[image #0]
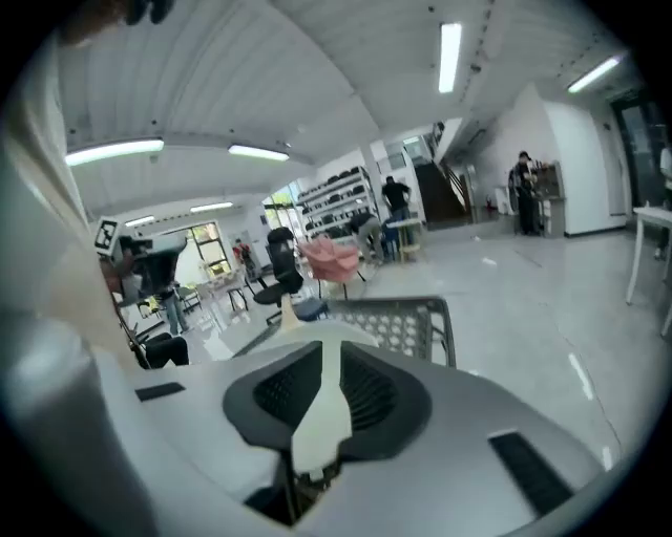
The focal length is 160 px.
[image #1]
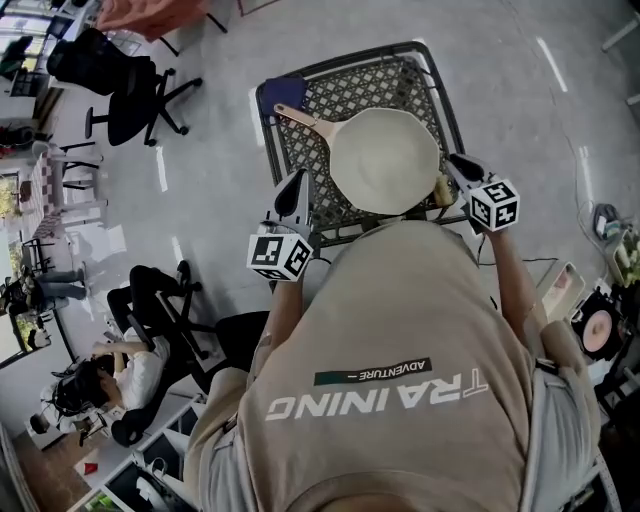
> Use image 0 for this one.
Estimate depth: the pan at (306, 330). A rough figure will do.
0.4 metres
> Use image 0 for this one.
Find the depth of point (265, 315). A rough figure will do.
2.4 metres
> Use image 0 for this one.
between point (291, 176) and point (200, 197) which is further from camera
point (291, 176)
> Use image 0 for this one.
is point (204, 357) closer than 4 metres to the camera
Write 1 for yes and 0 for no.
1
